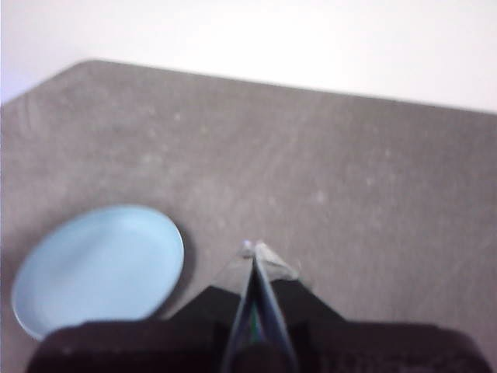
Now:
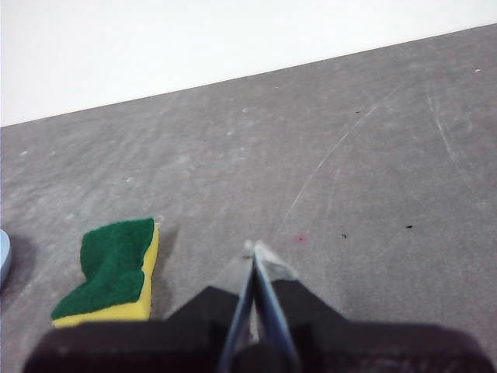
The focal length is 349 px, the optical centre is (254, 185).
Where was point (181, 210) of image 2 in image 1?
[317, 263]
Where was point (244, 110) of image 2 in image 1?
[387, 153]
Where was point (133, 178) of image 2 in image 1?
[275, 200]
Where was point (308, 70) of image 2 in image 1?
[464, 120]
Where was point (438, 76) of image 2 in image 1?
out of view
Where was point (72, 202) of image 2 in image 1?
[223, 206]
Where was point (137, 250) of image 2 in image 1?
hidden
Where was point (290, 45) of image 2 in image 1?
[456, 86]
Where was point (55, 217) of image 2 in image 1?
[209, 218]
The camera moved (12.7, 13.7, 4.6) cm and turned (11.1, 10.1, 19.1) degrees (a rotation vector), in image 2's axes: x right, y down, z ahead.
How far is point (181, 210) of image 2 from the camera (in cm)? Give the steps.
Same point in image 1: (317, 263)
Lens distortion: small
Corrected for the turn = (317, 263) rotated by (-11.1, -10.1, -19.1) degrees = (292, 318)
Disparity in x = 292 - 181 = 111 px
Pixels from centre = 292 - 254 = 38 px
Depth = (focal length × move right - pixels from centre × move ahead) / disparity = (349 × 12.7 - 38 × 4.6) / 111 = (4432.3 - 174.8) / 111 = 4257.5 / 111 = 38.4 cm
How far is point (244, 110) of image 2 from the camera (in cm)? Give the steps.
Same point in image 1: (387, 153)
Lens distortion: small
Corrected for the turn = (387, 153) rotated by (-11.1, -10.1, -19.1) degrees = (315, 190)
Disparity in y = 190 - 110 = 80 px
Pixels from centre = 190 - 185 = 5 px
Depth = (focal length × move down - pixels from centre × move ahead) / disparity = (349 × 13.7 - 5 × 4.6) / 80 = (4781.3 - 23) / 80 = 4758.3 / 80 = 59.5 cm
